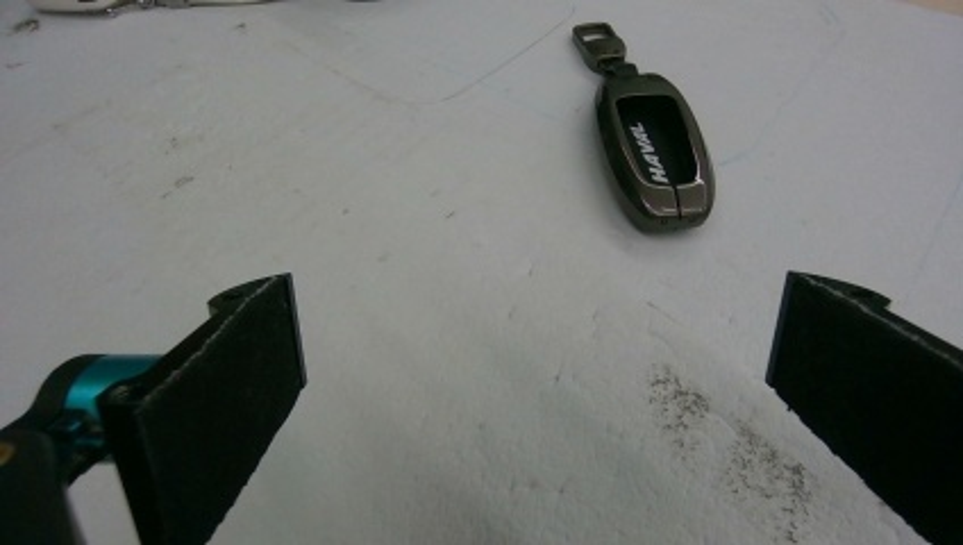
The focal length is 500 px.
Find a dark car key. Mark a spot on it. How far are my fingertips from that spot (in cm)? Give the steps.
Where the fingertips would meet: pixel (520, 300), depth ≈ 11.2 cm
Dark car key: pixel (657, 153), depth ≈ 19.5 cm
Forward = object depth - fingertip depth = 19.5 - 11.2 = 8.3 cm
Right of the fingertips ≈ 6.1 cm
Down from the fingertips ≈ -5.4 cm
Distance = √(forward² + right² + down²) = √(8.3² + 6.1² + (-5.4)²) = 11.6 cm
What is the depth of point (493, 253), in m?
0.186
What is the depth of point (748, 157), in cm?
20.8
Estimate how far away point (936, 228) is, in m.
0.179
